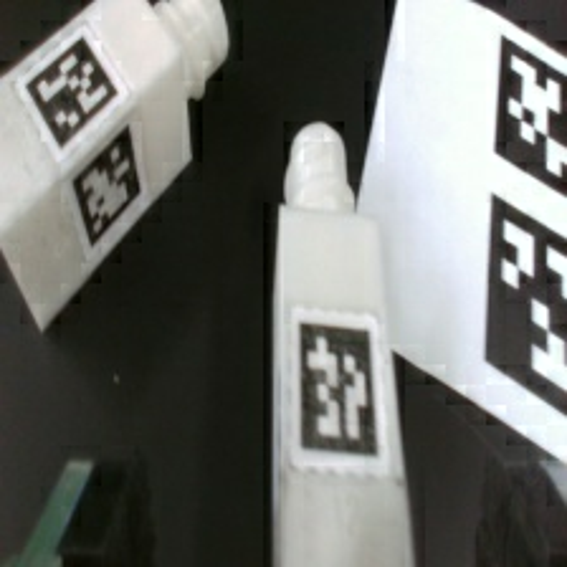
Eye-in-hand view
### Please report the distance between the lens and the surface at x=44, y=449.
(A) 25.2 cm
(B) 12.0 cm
B

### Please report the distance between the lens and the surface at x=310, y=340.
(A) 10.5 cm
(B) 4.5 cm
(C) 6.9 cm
A

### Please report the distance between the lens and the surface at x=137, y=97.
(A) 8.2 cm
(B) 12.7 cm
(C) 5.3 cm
B

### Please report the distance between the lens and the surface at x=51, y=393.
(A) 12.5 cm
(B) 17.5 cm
A

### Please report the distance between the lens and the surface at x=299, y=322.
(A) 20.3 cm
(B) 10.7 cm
B

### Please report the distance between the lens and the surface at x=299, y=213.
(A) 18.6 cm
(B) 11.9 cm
B

